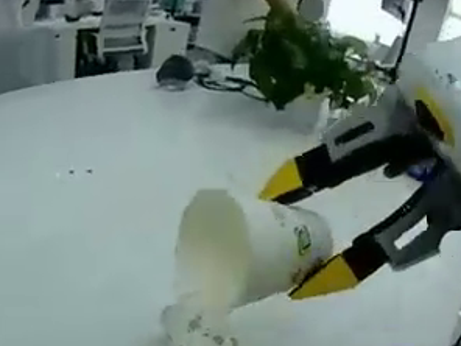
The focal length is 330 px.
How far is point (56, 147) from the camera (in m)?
0.56
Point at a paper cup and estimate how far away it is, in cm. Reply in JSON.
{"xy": [246, 251], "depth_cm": 16.4}
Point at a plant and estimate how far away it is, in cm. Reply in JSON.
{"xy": [295, 58], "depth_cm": 70.6}
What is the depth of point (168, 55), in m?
2.90
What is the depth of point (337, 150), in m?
0.20
